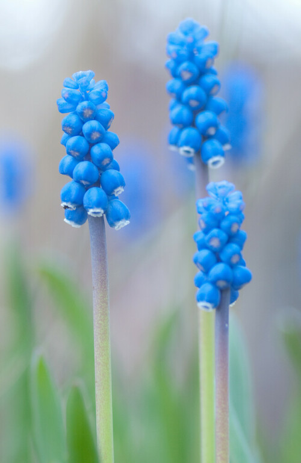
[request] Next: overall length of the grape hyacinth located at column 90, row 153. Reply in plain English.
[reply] The longest visible dimension of the grape hyacinth located at column 90, row 153 is 3 cm.
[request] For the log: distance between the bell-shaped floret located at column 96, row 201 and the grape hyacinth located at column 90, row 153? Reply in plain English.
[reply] distance from the bell-shaped floret located at column 96, row 201 to the grape hyacinth located at column 90, row 153 is roughly 1 cm
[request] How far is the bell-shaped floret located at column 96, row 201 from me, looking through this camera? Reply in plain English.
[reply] From the viewpoint of this photo, the bell-shaped floret located at column 96, row 201 is 15 cm away.
